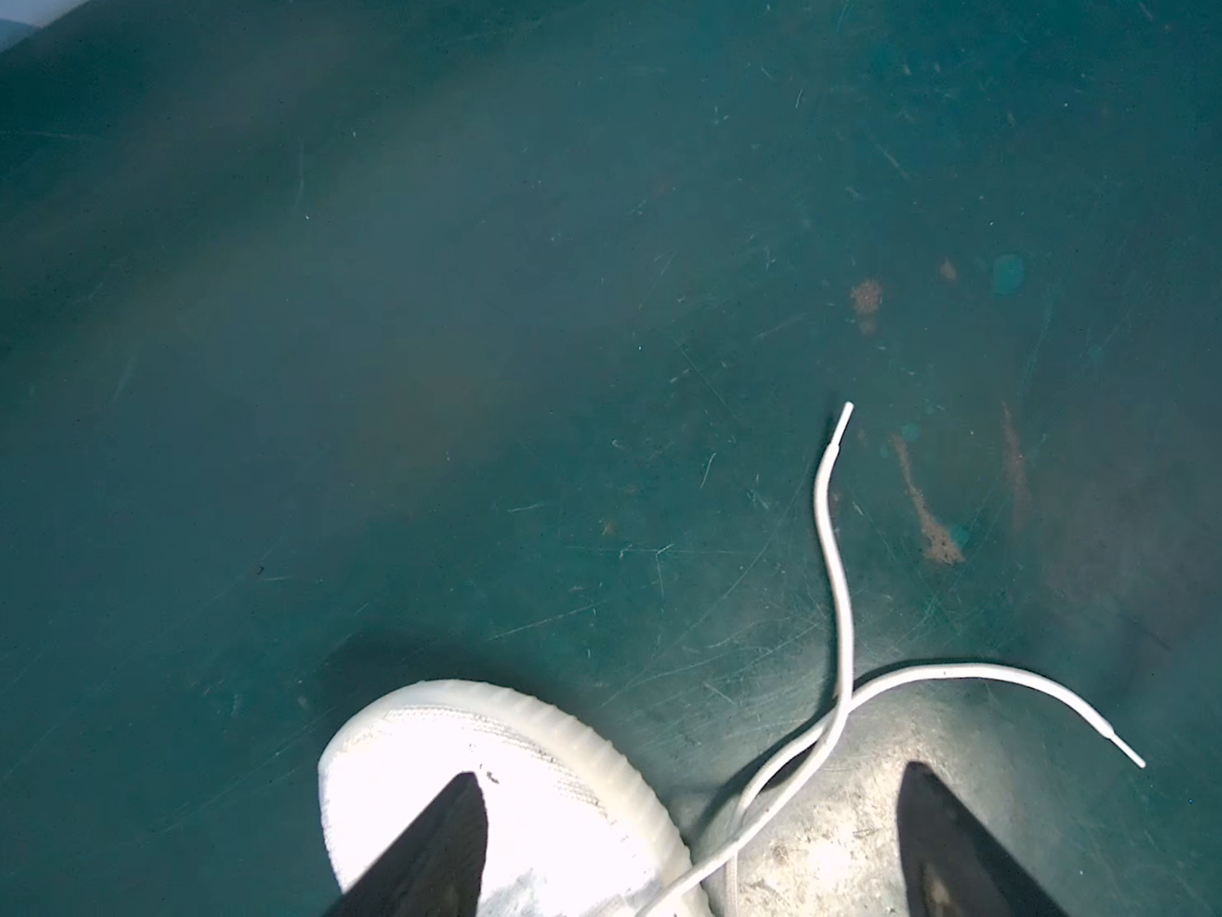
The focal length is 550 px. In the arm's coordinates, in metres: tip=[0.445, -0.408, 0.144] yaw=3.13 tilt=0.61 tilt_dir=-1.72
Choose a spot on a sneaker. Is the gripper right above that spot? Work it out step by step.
Sneaker: pixel (559, 803)
Spot straight below the gripper: (650, 652)
Error right in the image ≈ -0.032 m
Error up in the image ≈ -0.041 m
Image right, in the arm's axes = (cos(yaw), sin(yaw)) = (cos(3.13), sin(3.13)) = (-1.000, 0.012)
Image up, in the arm's axes = (-sin(yaw), cos(yaw)) = (-0.012, -1.000)
Move = error right × image right + error up × image up = -0.032 × (-1.000, 0.012) + (-0.041) × (-0.012, -1.000) = (0.032, 0.041) m
Target = tip + move = (0.445, -0.408) + (0.032, 0.041) = (0.477, -0.367) m
Length of the move = √(0.032² + 0.041²) = 0.052 m
Lined up (within 0.02 m)? 0.052 ≥ 0.02, so no
